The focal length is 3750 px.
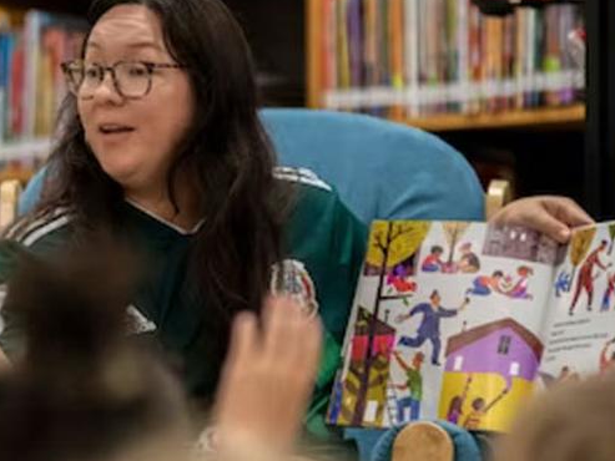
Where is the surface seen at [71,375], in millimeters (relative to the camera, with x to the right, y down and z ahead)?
(-119, 73, 1888)

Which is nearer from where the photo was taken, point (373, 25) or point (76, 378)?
point (76, 378)

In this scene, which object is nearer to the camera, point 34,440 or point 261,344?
point 34,440

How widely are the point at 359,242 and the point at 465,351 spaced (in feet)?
1.69

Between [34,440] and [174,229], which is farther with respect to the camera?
[174,229]

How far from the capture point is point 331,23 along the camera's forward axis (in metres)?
8.18

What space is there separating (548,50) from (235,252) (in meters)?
2.78

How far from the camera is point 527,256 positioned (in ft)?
15.9

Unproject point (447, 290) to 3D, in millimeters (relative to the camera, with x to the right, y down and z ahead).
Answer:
(182, 79, 4893)

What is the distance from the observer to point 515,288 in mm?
4818

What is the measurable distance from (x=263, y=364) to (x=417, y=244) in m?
2.47

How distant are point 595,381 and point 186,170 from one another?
112 inches

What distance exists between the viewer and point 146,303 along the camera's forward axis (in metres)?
5.01

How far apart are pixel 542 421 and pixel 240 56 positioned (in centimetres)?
307

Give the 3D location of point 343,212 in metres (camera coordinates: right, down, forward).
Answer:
(0.05, -0.03, 5.30)

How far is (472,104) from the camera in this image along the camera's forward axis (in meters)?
7.85

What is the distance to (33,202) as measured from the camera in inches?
236

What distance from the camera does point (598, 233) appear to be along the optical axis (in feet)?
15.3

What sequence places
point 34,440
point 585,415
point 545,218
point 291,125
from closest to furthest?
1. point 34,440
2. point 585,415
3. point 545,218
4. point 291,125

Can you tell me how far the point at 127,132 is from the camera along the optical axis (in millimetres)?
5133

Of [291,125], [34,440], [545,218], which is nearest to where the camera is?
[34,440]

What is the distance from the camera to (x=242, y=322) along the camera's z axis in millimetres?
2674

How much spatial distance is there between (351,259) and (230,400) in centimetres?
275
